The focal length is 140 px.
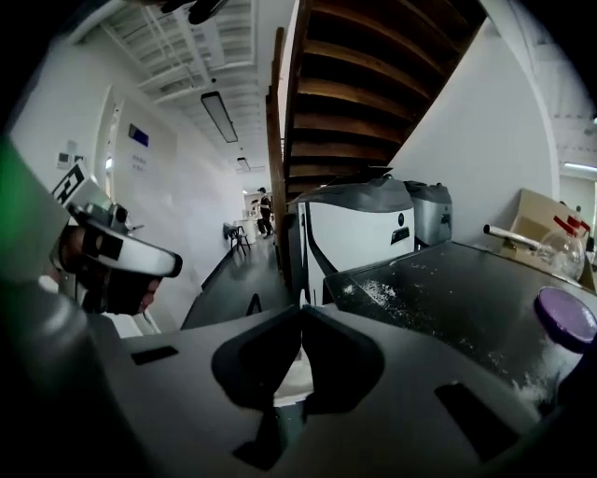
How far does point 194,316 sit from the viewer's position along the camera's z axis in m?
1.214

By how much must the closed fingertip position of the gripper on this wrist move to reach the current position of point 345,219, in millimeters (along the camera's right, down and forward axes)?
(159, -112, 371)

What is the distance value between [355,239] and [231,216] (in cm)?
377.4

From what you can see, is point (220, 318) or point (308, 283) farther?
point (220, 318)

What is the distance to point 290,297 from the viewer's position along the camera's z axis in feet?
5.144

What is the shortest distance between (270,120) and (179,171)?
1.353 m

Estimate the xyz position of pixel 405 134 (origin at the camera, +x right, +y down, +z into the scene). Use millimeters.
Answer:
(1094, -1083, 1102)

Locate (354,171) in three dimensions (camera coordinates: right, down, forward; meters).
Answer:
(0.650, -0.808, 1.588)

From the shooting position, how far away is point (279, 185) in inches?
58.47

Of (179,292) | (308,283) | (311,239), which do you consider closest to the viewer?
(311,239)

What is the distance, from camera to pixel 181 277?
1326 mm

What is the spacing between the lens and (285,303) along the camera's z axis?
4.801 feet

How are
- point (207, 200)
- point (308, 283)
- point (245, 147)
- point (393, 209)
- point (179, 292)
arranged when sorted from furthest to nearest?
point (245, 147) > point (207, 200) > point (179, 292) > point (308, 283) > point (393, 209)

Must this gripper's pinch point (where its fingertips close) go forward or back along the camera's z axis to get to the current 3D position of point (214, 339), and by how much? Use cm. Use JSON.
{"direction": "back", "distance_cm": 5.8}

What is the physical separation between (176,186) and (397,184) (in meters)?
2.214

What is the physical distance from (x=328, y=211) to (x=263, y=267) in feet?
6.953

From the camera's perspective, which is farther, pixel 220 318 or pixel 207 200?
pixel 207 200

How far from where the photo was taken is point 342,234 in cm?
49.8

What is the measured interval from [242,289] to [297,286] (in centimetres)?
122.8

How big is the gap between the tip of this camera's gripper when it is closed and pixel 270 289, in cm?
180.0

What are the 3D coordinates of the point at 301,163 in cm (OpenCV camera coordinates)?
(-0.4, -78.8, 142.3)

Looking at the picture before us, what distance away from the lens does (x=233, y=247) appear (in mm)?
3326

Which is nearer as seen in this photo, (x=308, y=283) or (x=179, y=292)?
(x=308, y=283)

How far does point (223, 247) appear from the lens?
2.792 meters

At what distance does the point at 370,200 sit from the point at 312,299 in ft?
1.802

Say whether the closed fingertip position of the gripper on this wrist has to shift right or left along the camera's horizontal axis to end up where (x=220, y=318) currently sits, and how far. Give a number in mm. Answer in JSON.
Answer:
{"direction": "left", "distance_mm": 844}

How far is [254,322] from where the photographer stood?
0.234ft
